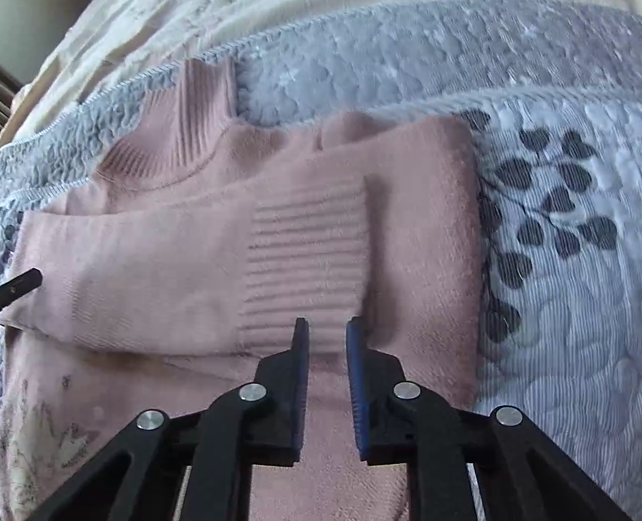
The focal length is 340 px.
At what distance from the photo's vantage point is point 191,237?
0.228 m

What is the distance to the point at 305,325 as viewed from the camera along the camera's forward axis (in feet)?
0.391

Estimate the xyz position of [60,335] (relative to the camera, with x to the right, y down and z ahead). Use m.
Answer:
(-0.241, 0.074, 0.236)

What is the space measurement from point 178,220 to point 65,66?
0.692 metres

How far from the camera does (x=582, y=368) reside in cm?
11.6

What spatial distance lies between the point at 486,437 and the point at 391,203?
126 mm

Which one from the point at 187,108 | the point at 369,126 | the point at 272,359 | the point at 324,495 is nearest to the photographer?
the point at 272,359

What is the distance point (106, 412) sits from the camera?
7.88 inches

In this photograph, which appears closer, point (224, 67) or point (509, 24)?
point (509, 24)

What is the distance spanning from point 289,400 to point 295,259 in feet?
0.350

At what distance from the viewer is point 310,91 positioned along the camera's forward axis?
10.01 inches

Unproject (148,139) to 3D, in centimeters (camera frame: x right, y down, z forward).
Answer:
(-18.4, -12.6, 30.5)

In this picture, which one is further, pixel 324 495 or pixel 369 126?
pixel 369 126

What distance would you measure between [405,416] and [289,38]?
0.358 meters

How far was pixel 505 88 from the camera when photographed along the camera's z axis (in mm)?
184

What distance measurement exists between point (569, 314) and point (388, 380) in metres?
0.109

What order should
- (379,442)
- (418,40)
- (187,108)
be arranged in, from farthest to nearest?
(187,108), (418,40), (379,442)

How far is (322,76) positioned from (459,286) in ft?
0.693

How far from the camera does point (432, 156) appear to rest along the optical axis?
16.2 centimetres

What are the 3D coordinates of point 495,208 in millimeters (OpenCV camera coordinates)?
(95, -28, 164)

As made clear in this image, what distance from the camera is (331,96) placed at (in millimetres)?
244

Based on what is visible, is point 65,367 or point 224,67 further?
point 224,67

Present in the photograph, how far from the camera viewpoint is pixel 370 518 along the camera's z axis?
121mm
